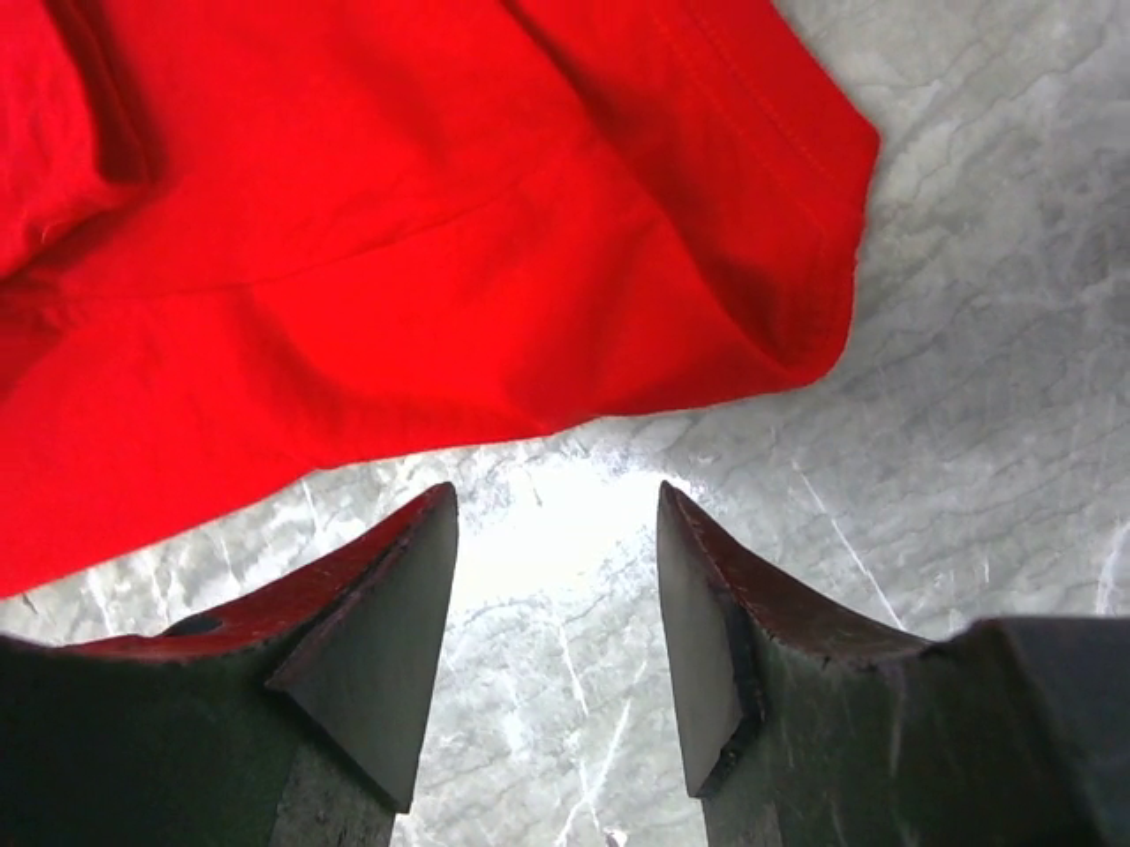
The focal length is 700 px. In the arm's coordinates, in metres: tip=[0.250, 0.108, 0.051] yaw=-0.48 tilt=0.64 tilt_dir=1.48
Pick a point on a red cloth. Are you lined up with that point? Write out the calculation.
Red cloth: pixel (436, 221)
Where the gripper would land, going straight down: (604, 443)
Error right in the image ~ -0.040 m
Error up in the image ~ 0.058 m
Image right, in the arm's axes = (cos(yaw), sin(yaw)) = (cos(-0.48), sin(-0.48)) = (0.887, -0.462)
Image up, in the arm's axes = (-sin(yaw), cos(yaw)) = (0.462, 0.887)
Move = error right * image right + error up * image up = -0.040 * (0.887, -0.462) + 0.058 * (0.462, 0.887) = (-0.009, 0.070) m
Goal = tip + move = (0.250, 0.108) + (-0.009, 0.070) = (0.241, 0.178) m
Length of the move = sqrt((-0.009)**2 + 0.070**2) = 0.071 m
Lined up (within 0.02 m)? 0.071 >= 0.02, so no
